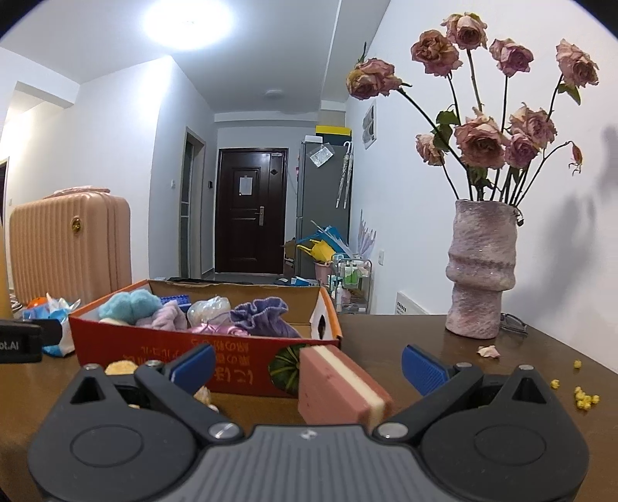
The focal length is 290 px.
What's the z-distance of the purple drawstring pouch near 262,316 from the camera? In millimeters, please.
302 millimeters
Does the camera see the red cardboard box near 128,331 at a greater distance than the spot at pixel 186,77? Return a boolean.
false
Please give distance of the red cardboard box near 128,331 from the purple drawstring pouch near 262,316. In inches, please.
5.9 inches
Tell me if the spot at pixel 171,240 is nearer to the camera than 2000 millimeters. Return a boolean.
false
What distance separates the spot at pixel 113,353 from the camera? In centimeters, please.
26.1 centimeters
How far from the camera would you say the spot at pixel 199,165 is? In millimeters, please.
3643 millimeters
